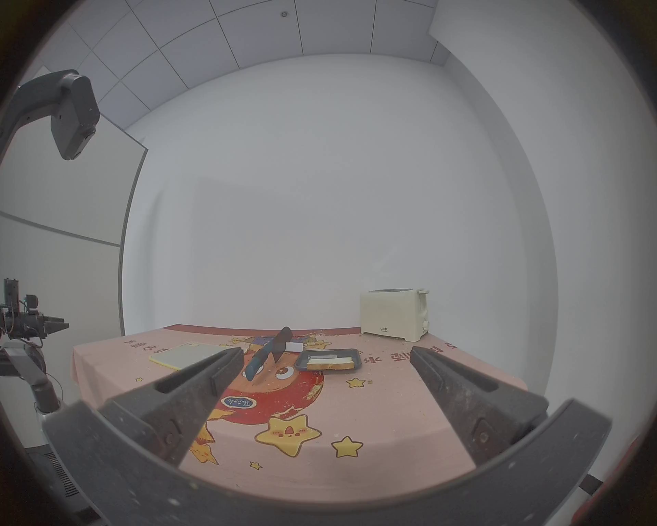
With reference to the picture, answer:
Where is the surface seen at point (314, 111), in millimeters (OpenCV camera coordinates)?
(-80, -940, 905)

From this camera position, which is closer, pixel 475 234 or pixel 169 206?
pixel 475 234

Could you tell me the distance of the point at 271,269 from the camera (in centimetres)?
79.8

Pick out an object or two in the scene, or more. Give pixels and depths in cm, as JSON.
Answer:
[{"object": "bread", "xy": [330, 366], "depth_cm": 34.1}]

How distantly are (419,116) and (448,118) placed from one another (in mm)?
247

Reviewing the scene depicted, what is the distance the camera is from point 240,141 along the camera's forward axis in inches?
35.62

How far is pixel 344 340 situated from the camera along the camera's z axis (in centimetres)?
58.4

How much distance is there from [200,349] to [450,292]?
104.7 cm

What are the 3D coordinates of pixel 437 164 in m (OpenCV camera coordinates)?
(0.614, -0.547, 0.826)

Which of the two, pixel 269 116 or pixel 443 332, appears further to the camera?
pixel 269 116

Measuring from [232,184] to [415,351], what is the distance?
1.078 m

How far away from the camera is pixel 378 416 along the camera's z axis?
205mm

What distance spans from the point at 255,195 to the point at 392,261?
2.472ft

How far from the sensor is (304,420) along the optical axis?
8.23 inches

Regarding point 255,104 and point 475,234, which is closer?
point 475,234

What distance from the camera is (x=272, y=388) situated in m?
0.298

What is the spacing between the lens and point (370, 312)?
0.621 m

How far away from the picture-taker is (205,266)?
0.815 metres
